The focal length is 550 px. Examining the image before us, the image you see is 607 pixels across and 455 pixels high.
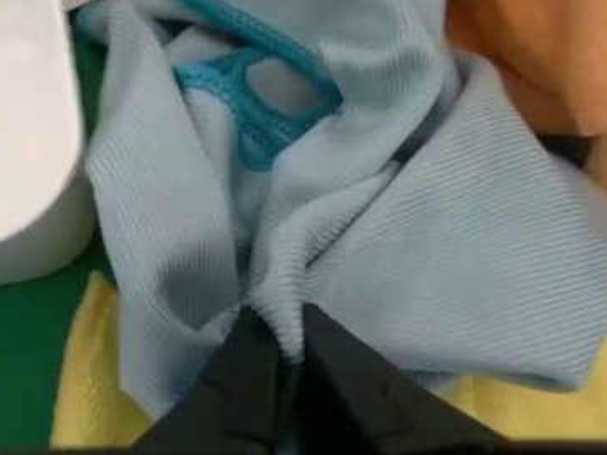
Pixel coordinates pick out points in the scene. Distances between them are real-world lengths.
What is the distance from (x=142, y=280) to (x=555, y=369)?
0.090 metres

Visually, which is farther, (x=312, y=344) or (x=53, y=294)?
(x=53, y=294)

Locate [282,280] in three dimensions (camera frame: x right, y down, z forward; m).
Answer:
(-0.004, 0.010, 0.100)

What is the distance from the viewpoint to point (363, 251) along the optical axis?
0.124 metres

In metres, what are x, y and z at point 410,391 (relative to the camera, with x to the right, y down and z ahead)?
(0.013, 0.021, 0.072)

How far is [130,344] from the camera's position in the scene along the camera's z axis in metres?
0.112

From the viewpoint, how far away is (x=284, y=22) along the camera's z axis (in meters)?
0.168

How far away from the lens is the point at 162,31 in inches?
6.91

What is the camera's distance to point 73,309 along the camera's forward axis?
0.570 ft

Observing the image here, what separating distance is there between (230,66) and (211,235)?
67mm

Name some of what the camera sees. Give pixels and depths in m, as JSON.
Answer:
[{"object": "yellow towel", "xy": [90, 385], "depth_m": 0.127}]

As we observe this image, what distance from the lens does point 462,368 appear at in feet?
0.407

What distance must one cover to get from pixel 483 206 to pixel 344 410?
0.272 ft

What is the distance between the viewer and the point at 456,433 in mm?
62

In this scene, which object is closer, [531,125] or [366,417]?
[366,417]

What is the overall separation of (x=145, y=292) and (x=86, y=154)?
0.039 metres

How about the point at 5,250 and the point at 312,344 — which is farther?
the point at 5,250

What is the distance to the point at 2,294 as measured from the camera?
170mm
